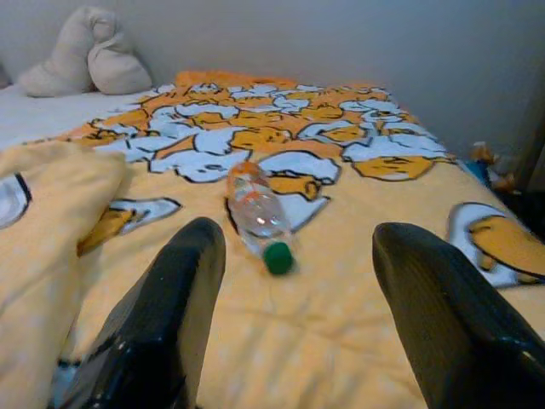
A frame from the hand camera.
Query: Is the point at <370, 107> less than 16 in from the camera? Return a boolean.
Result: False
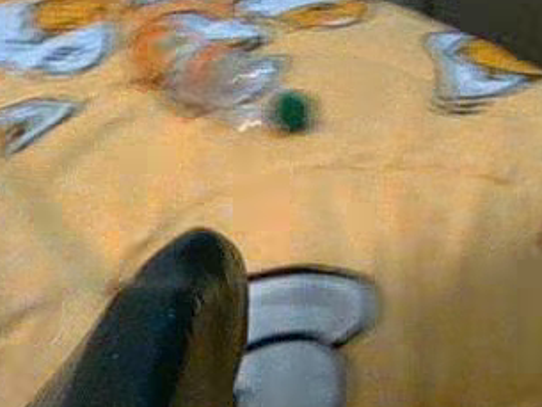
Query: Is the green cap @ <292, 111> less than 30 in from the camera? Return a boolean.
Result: True
